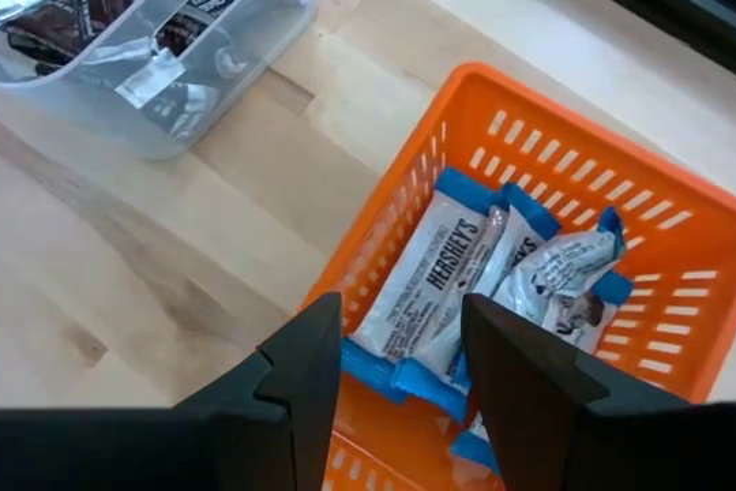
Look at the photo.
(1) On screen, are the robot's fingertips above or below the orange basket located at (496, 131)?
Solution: Below.
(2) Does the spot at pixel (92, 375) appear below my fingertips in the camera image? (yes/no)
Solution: Yes.
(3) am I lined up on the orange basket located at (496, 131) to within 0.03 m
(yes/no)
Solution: No.
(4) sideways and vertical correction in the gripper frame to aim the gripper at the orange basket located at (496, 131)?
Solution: 0.036 m right; 0.036 m up.
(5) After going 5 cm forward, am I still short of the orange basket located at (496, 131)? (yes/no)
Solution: Yes.
